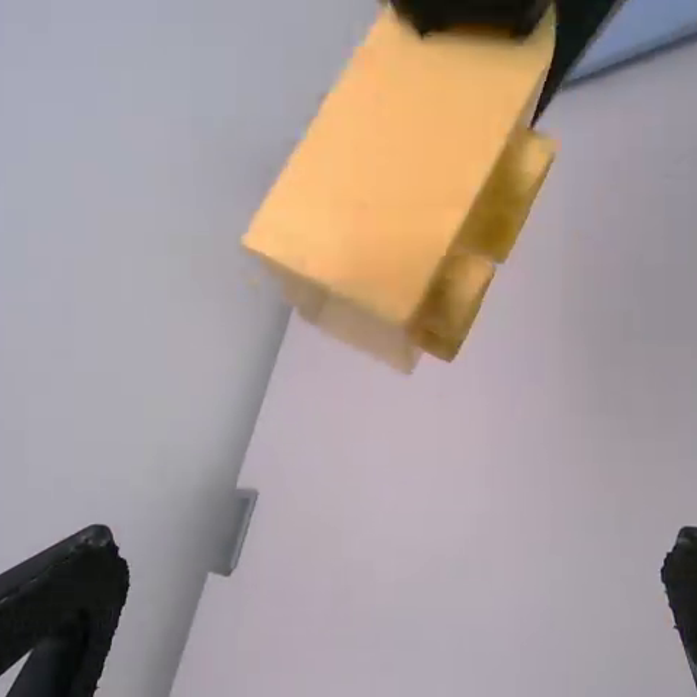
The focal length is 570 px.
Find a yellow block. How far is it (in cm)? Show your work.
Pixel: (407, 189)
Opposite edges: (321, 109), (526, 215)
Size in pixels = √((526 - 321)² + (215 - 109)²) = 231 px
Physical size ≈ 2.5 cm
Depth = focal length · physical size / size in pixels = 570 · 2.5 / 231 = 6.2 cm
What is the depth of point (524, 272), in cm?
37.7
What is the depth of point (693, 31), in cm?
37.8
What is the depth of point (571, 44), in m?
0.094
